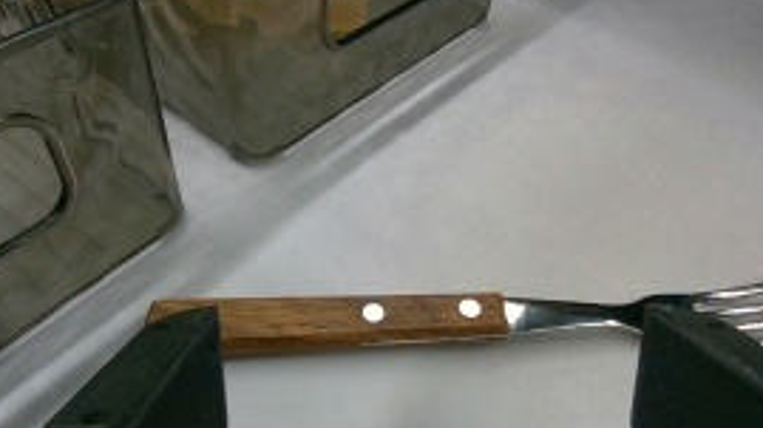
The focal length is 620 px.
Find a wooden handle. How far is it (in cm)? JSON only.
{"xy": [268, 324], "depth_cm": 16.5}
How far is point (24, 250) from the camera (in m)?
0.150
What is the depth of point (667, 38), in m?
0.290
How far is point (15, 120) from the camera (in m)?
0.129
